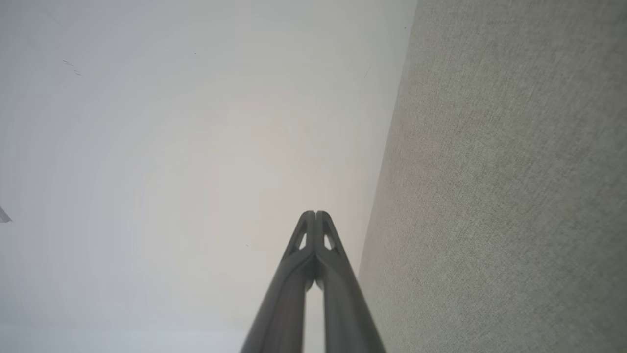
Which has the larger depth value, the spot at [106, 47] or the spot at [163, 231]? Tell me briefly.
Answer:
Farther: the spot at [163, 231]
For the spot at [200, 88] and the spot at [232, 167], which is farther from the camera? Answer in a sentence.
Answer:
The spot at [232, 167] is farther.
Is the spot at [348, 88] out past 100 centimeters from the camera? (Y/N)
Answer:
N
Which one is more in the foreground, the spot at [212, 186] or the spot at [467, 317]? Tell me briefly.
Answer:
The spot at [467, 317], it seems.
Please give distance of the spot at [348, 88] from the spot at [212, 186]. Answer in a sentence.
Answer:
It's about 38.0 centimeters.
